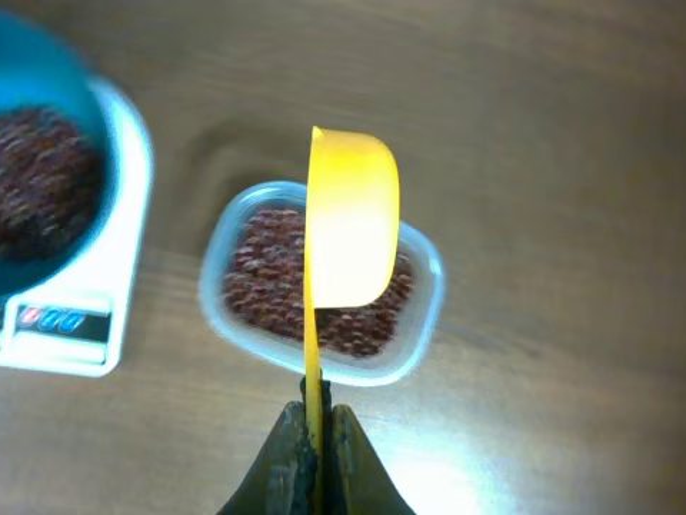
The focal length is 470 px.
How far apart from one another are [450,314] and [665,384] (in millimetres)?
227

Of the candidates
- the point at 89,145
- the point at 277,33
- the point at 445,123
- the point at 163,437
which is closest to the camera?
the point at 89,145

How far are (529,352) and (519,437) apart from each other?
75mm

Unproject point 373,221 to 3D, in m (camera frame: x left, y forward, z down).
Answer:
(-0.009, 0.134, -0.010)

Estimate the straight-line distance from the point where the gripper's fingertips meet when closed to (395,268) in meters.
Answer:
0.266

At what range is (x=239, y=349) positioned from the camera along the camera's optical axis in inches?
14.74

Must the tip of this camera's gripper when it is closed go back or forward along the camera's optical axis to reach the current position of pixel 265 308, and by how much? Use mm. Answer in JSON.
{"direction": "forward", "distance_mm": 242}

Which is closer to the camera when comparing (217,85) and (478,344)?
(217,85)

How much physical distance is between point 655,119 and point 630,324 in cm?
20.1

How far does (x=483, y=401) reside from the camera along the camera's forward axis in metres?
0.413

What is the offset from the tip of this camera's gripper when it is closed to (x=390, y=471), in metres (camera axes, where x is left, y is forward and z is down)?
(-0.044, 0.300, 0.147)

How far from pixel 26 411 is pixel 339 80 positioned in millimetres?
365

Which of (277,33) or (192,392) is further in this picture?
(277,33)

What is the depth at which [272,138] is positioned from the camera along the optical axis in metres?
0.387

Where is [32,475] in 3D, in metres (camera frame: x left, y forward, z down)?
(0.237, 0.342, 0.166)

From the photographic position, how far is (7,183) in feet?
1.001

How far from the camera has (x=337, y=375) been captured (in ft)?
1.047

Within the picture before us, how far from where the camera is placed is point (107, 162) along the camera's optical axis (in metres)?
0.320

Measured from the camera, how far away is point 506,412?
417 mm

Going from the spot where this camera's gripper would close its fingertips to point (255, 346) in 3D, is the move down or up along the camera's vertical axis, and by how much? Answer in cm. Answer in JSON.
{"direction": "down", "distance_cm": 2.5}

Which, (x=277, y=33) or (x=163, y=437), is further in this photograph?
(x=277, y=33)

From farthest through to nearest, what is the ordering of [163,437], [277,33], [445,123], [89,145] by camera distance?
1. [445,123]
2. [277,33]
3. [163,437]
4. [89,145]

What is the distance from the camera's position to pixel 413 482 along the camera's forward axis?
398mm

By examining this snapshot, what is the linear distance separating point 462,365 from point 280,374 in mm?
159

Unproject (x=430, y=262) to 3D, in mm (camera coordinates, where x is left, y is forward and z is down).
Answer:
(-62, 331, 4)

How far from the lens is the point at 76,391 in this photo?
350 mm

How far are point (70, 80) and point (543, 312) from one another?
0.416 m
